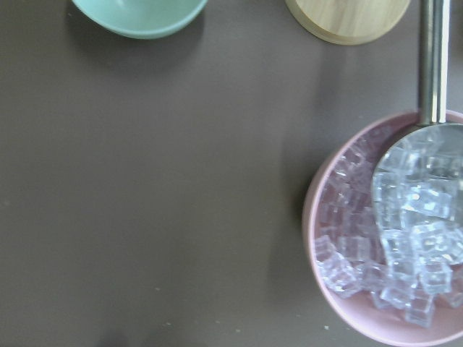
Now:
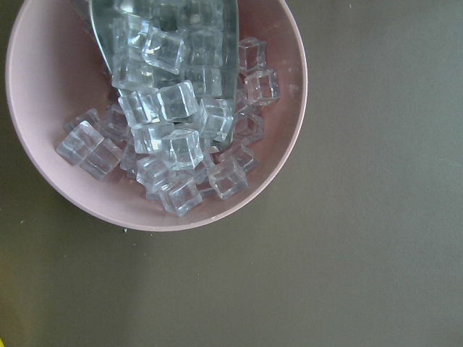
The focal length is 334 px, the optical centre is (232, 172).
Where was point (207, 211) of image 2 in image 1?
[452, 321]
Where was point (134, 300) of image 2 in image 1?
out of view
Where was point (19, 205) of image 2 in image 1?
[237, 316]
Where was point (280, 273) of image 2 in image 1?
out of view
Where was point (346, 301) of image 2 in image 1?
out of view
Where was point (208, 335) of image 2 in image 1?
out of view
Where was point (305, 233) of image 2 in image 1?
out of view
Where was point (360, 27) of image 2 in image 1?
out of view
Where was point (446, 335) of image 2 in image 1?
out of view
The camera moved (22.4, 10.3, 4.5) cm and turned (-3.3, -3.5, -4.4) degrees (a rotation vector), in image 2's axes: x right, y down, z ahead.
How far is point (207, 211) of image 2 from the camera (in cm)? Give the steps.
In image 1: (452, 321)
Lens distortion: small
Without the rotation = (452, 321) rotated by (3.3, 3.5, 4.4) degrees = (464, 321)
Shift in x = 464 - 207 = 257 px
Pixels from centre = 464 - 232 = 232 px
Depth = (focal length * move right - pixels from centre * move ahead) / shift = (334 * 22.4 - 232 * 4.5) / 257 = (7481.6 - 1044) / 257 = 6437.6 / 257 = 25.0 cm
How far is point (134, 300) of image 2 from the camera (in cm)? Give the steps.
In image 1: out of view, so can't triangulate
Depth: about 33.9 cm
